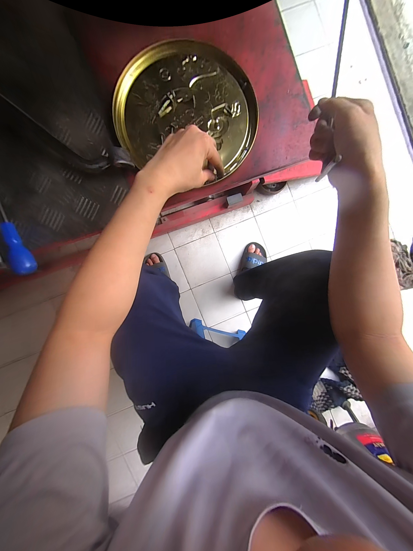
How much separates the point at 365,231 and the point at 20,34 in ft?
2.085

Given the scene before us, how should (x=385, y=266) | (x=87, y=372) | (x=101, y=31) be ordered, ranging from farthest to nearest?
(x=101, y=31)
(x=385, y=266)
(x=87, y=372)

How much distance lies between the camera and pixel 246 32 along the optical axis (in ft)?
1.084

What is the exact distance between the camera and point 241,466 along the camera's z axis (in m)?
0.193

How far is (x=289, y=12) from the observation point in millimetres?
702

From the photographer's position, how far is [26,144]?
12.57 inches

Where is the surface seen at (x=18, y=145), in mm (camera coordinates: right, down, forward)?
(-337, -232, 318)

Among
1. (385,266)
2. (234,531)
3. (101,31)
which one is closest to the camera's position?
(234,531)

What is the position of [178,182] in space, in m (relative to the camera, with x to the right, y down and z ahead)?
(-0.040, -0.133, 0.252)

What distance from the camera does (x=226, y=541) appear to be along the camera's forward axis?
13.9 centimetres

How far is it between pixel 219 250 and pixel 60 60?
641mm

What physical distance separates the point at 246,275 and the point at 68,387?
0.552 meters

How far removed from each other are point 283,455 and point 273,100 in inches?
21.70

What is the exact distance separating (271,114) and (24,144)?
18.14 inches

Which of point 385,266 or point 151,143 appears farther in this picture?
point 151,143

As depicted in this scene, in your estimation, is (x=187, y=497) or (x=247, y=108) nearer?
(x=187, y=497)

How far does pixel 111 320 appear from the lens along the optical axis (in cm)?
24.3

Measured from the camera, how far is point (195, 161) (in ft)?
0.837

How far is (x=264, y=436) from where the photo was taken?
21.5 cm

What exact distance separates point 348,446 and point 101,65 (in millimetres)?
681

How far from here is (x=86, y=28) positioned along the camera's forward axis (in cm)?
31.3

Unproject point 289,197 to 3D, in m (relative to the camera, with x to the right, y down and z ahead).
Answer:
(0.375, -0.352, 0.804)
